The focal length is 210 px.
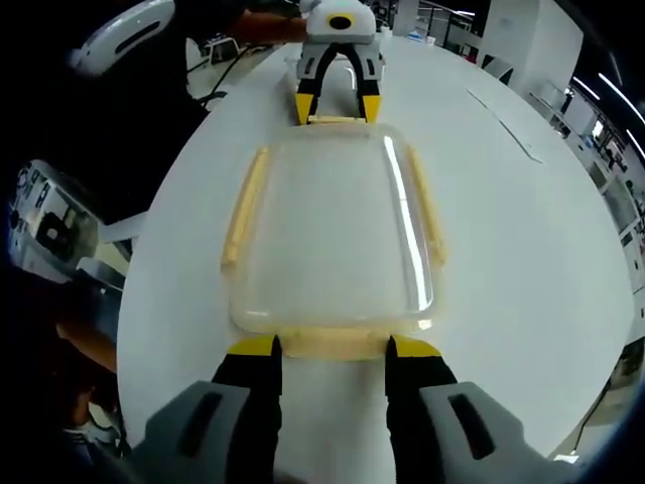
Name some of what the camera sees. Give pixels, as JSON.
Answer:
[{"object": "transparent lid", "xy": [328, 231]}]

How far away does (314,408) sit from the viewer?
3.97 inches

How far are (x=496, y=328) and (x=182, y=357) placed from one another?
23.4 centimetres

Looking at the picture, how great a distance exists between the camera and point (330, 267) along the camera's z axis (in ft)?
0.483

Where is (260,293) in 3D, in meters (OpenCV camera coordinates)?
(-0.050, 0.033, 0.138)

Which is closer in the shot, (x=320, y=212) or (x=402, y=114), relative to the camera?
(x=320, y=212)

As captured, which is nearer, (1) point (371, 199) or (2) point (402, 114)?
(1) point (371, 199)

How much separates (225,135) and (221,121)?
55mm

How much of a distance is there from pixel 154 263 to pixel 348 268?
17.3 centimetres

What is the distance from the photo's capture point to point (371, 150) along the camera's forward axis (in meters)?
0.207

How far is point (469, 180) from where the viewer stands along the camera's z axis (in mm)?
189

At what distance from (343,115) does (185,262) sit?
24.6cm

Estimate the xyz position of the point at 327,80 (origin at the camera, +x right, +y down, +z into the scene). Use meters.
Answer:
(-0.011, -0.318, 0.317)

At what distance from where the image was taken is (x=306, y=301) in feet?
0.445

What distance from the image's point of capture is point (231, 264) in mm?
146

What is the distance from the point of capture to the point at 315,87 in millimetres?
193

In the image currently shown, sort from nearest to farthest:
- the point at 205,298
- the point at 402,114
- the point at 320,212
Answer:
the point at 205,298 < the point at 320,212 < the point at 402,114

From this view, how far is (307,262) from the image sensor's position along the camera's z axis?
0.149m
